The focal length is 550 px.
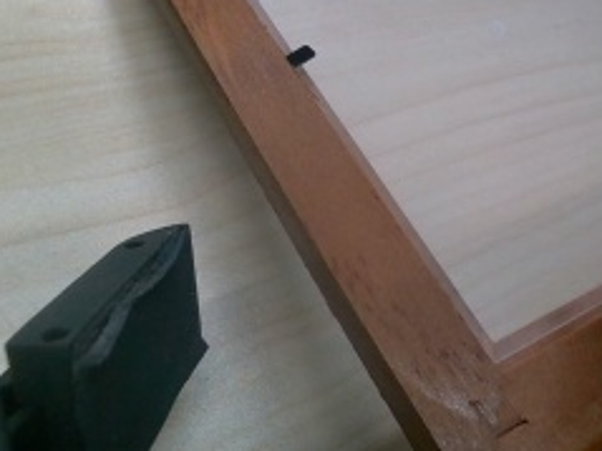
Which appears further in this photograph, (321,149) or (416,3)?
(416,3)

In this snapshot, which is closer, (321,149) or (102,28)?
(321,149)

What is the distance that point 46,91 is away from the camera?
13.9 centimetres

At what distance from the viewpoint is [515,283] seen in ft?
0.498

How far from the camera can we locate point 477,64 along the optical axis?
0.189m

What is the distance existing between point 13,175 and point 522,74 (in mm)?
166

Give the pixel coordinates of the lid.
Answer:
(379,283)

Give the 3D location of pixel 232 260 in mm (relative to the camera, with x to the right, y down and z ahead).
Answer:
(-16, 8, 132)

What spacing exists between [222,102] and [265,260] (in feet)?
0.146

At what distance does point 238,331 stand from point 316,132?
0.167 ft

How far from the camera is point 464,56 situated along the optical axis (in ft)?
0.619

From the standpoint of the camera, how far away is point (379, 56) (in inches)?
6.92

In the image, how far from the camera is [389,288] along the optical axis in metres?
0.085

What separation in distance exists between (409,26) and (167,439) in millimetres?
149

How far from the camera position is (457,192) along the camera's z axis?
6.31 inches

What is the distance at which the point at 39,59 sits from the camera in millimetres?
142

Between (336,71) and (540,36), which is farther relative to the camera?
(540,36)

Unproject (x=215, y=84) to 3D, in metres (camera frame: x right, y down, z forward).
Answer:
(-0.016, -0.027, 0.105)
